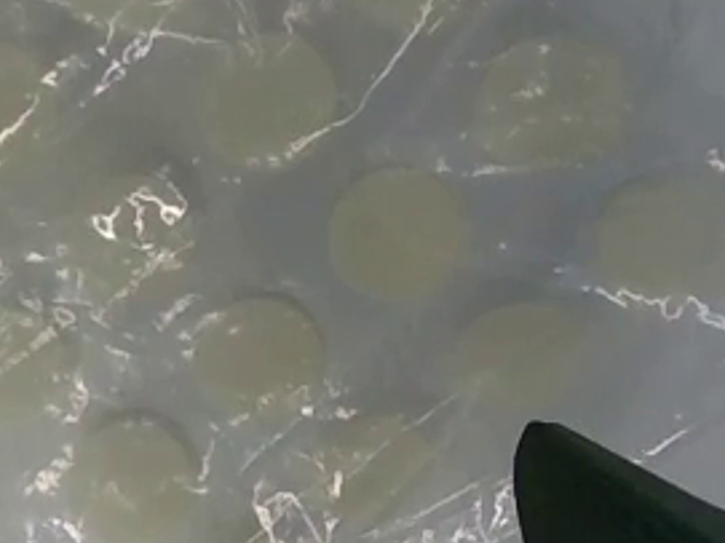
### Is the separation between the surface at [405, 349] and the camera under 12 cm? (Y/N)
N

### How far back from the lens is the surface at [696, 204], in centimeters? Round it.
24 cm

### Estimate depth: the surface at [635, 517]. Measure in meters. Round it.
0.11 m

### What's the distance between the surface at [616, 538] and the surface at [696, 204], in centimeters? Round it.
13 cm

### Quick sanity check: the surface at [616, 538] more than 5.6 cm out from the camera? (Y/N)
Y

